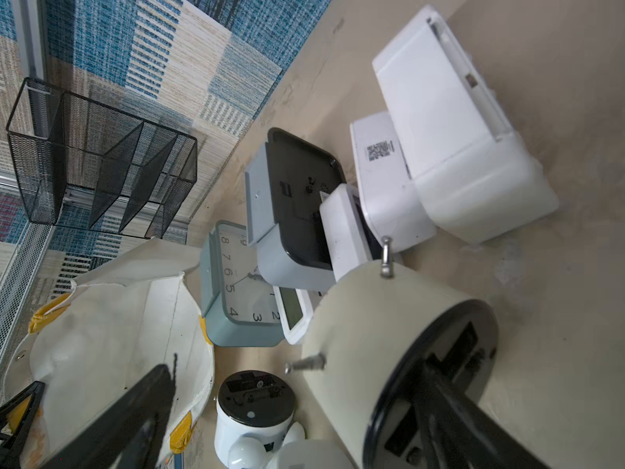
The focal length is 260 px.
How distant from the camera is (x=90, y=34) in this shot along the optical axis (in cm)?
43.5

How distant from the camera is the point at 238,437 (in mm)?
243

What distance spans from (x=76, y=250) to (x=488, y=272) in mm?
964

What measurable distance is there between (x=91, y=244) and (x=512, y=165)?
0.981 metres

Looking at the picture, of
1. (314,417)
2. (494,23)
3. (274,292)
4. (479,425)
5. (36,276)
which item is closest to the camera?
(479,425)

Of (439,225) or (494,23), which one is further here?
(494,23)

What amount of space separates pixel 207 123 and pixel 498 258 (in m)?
0.645

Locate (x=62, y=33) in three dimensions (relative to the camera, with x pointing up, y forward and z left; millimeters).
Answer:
(329, 425, 440)

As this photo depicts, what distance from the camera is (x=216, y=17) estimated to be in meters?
0.449

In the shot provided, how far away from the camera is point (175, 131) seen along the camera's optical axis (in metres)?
0.588

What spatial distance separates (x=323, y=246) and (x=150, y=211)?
2.816 ft

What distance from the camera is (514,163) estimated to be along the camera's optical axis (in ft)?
0.413

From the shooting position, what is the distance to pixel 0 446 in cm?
30.4

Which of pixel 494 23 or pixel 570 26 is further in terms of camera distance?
pixel 494 23

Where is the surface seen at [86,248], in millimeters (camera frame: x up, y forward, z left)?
(-38, 731, 674)

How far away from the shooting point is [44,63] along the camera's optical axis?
42.1cm

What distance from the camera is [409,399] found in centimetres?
9.0

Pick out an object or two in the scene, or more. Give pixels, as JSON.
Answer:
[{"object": "alarm clock", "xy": [367, 333]}]
